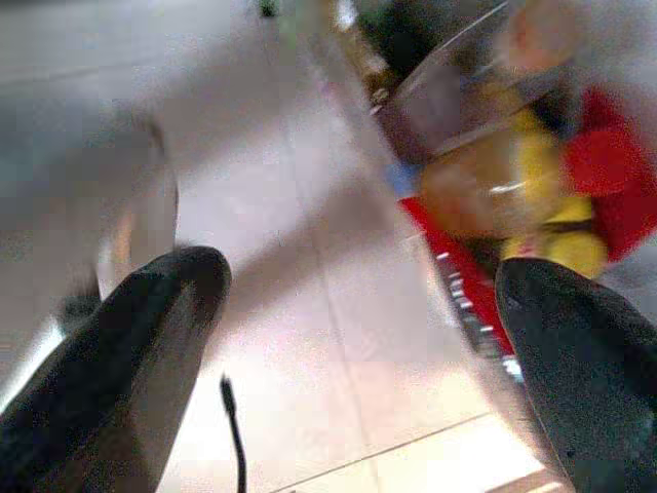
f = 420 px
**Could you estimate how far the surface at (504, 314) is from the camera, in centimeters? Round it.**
Roughly 10cm.

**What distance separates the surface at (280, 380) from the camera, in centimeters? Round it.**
Roughly 58cm from the viewpoint.

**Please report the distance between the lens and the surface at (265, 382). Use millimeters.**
It's 580mm away.

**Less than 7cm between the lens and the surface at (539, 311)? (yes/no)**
No

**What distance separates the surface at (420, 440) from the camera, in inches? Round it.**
It's 24in away.

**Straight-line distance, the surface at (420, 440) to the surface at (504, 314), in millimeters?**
About 592mm apart.

